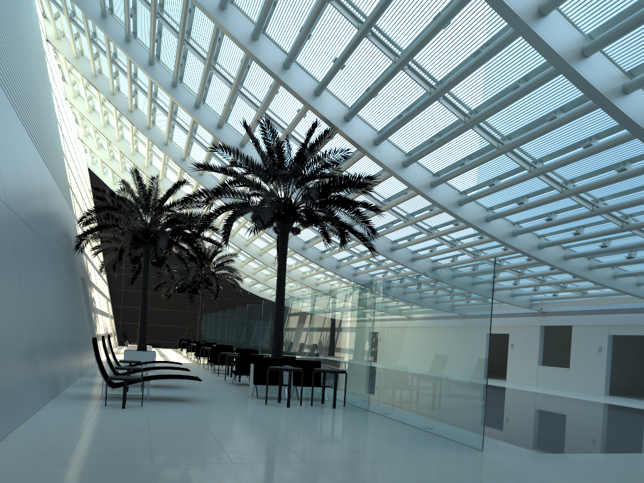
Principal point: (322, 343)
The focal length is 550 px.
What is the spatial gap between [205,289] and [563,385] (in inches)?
1022

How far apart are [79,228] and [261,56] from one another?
13.1 metres

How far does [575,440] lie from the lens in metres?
9.27

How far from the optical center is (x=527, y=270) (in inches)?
771

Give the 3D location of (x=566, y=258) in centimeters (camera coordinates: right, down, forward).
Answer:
(719, -249, 1609)

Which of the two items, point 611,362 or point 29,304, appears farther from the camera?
point 611,362

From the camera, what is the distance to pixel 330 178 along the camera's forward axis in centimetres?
1382

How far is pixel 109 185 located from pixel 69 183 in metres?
20.3

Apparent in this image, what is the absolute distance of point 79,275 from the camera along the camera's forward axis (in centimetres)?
1926

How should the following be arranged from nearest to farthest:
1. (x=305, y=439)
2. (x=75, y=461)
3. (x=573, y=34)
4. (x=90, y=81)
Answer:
(x=75, y=461)
(x=305, y=439)
(x=573, y=34)
(x=90, y=81)

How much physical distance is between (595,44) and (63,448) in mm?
9317

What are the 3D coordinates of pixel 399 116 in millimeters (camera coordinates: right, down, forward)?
(1818, -5326, 12836)

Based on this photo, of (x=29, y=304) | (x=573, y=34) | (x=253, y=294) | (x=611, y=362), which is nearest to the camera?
(x=573, y=34)

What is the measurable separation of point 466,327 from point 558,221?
7559mm

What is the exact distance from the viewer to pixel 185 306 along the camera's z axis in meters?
42.8

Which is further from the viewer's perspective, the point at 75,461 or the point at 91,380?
the point at 91,380

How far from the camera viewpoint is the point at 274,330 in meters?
14.0

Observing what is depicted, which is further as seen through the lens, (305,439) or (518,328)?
(518,328)

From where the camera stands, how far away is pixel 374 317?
1117 centimetres

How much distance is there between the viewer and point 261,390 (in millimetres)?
13386

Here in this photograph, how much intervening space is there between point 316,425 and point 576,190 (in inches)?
318

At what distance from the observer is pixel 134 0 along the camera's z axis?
53.0ft

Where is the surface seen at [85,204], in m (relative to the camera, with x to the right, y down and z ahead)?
(-12.84, -7.56, 29.73)
